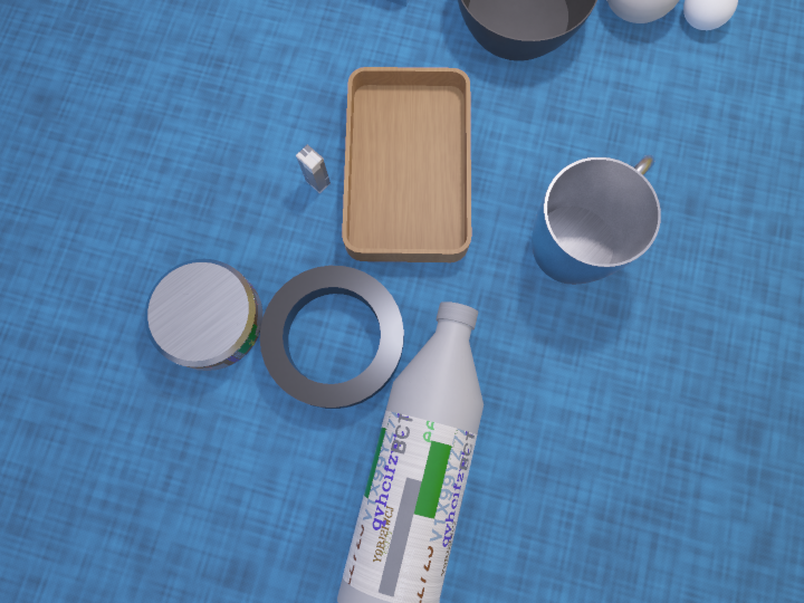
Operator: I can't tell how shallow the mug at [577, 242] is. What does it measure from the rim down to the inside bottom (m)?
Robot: 0.076 meters
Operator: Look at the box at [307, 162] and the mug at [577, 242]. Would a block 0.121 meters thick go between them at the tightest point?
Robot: yep
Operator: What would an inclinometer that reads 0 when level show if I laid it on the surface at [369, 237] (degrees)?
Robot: 0°
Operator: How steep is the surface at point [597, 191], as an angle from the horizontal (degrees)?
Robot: 84°
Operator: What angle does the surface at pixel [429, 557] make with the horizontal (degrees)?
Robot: 34°
